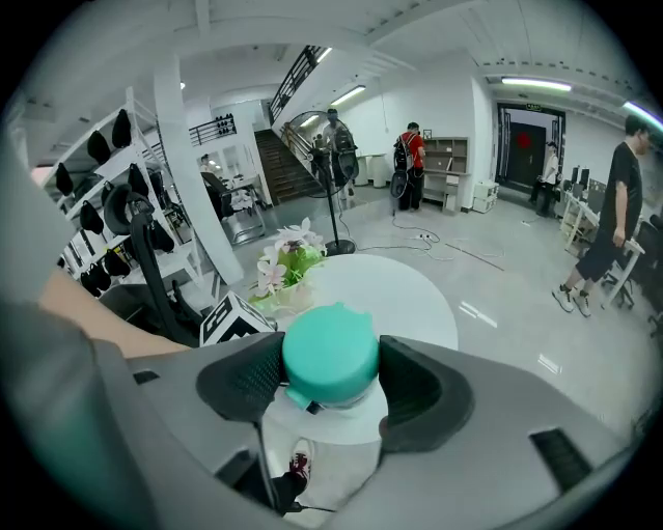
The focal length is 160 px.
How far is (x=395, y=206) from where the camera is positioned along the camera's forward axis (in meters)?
2.681

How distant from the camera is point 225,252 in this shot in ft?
5.362

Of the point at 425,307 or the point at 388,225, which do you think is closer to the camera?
the point at 425,307

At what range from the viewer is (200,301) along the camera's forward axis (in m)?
1.246

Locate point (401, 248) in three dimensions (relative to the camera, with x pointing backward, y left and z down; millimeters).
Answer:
(-1737, -808, -190)

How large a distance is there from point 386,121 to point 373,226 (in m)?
2.669

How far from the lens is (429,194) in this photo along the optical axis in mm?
2677

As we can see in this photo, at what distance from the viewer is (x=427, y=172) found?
7.679 feet

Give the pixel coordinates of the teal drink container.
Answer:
[328, 357]

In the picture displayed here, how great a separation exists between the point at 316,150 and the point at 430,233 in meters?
1.707

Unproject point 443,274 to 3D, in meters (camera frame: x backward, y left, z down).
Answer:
(-1.307, -1.057, 0.096)

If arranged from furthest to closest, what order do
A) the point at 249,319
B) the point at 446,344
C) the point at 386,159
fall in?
the point at 386,159, the point at 446,344, the point at 249,319

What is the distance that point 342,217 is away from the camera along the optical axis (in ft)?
8.218

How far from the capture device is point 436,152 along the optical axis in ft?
7.084

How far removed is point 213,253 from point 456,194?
3522 millimetres

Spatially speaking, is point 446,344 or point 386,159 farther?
point 386,159

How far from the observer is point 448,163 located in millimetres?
2071

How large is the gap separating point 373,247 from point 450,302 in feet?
3.394
